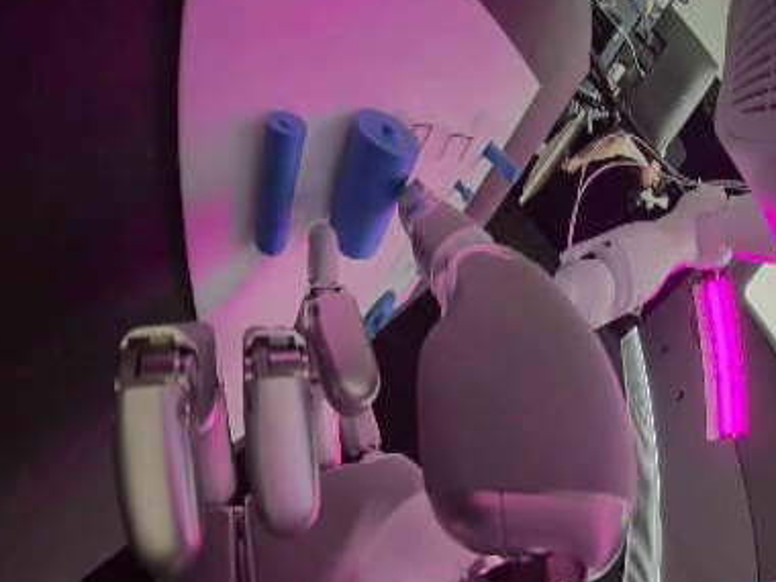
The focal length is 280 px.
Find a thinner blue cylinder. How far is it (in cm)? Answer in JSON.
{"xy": [278, 178], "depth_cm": 9.2}
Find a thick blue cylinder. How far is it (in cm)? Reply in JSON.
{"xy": [374, 178], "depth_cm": 12.1}
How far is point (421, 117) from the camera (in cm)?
15.7
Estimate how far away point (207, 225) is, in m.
0.10
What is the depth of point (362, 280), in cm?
27.3
